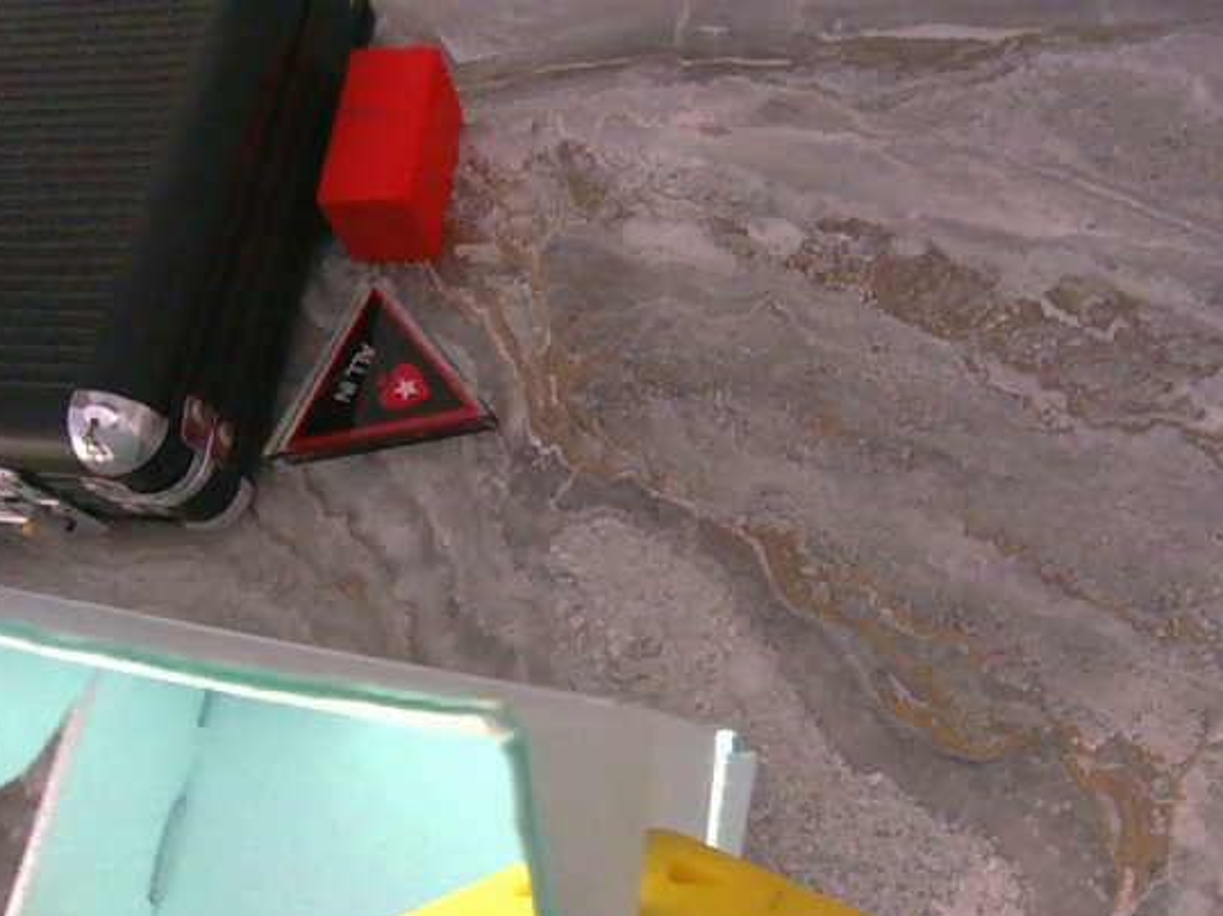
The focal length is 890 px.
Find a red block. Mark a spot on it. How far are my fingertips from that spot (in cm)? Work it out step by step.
Where the fingertips would meet: at (617, 882), depth: about 9.3 cm
Red block: at (392, 151), depth: about 26.5 cm
Ahead = object depth - fingertip depth = 26.5 - 9.3 = 17.2 cm
Right of the fingertips: about -6.6 cm
Down from the fingertips: about -15.4 cm
Distance = sqrt(ahead^2 + right^2 + down^2) = sqrt(17.2^2 + (-6.6)^2 + (-15.4)^2) = 24.0 cm
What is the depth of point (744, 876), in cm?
8.1
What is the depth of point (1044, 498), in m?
0.23
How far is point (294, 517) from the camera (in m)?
0.26
